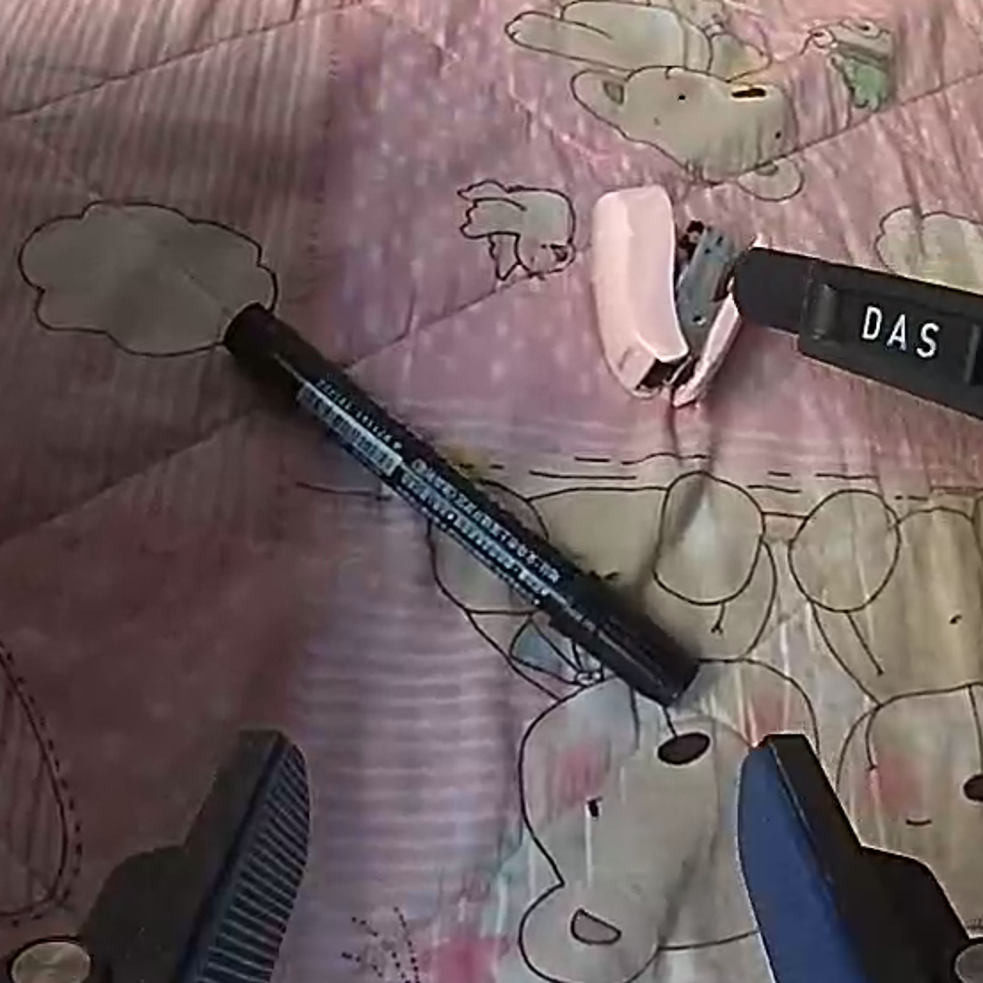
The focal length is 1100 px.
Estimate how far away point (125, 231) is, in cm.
26.4
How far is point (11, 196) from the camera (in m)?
0.259
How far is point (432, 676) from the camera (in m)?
0.235
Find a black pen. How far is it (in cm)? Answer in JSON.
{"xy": [575, 605], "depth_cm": 24.4}
